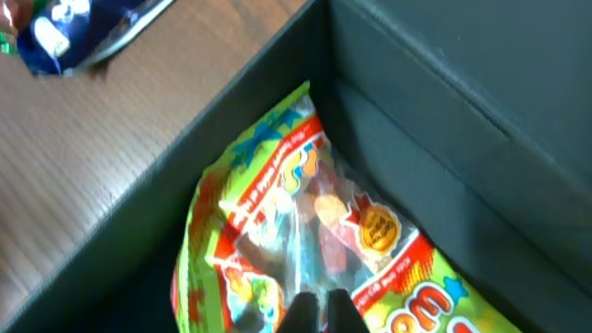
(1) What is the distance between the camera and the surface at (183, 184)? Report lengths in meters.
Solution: 0.162m
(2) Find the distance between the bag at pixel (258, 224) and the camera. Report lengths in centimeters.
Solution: 17.3cm
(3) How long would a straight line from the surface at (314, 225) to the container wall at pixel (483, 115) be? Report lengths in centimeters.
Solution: 8.1cm
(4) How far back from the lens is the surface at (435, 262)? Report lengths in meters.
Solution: 0.184m
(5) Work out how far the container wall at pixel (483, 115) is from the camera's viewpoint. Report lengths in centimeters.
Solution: 12.3cm
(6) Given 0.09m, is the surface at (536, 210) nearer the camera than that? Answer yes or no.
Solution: no
